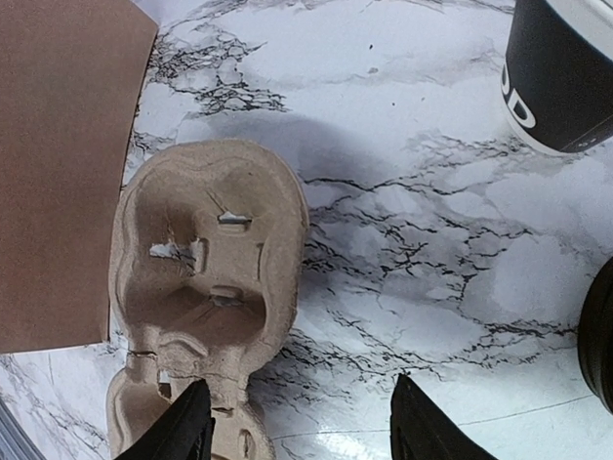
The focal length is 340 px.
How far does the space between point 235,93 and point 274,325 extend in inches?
5.82

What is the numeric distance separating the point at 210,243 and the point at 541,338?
0.615ft

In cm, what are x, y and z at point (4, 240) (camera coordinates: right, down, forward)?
(-16.2, 0.6, 13.0)

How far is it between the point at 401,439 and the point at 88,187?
0.220 meters

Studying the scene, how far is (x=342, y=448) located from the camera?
0.509ft

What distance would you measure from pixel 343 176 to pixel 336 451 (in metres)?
0.149

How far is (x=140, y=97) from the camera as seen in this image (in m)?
0.226

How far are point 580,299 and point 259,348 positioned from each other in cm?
16.2

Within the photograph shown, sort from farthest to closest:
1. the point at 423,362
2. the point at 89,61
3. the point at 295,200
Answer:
the point at 89,61 > the point at 423,362 > the point at 295,200

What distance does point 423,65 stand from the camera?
0.170 meters

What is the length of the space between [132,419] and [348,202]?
0.550 feet

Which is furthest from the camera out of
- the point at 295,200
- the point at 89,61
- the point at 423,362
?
the point at 89,61

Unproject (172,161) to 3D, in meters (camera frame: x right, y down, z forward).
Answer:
(-0.065, -0.033, 0.153)

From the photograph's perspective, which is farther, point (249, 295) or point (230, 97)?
point (230, 97)

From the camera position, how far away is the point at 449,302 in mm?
152

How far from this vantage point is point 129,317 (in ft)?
0.499

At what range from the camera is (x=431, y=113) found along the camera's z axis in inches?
6.54

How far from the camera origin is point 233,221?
0.185 metres

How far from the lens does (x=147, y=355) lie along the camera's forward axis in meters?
0.154

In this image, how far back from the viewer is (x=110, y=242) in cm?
21.0

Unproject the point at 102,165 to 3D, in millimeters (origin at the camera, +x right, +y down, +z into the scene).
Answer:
(-140, -44, 200)

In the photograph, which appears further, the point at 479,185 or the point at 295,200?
the point at 479,185

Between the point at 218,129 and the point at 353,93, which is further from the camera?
the point at 218,129
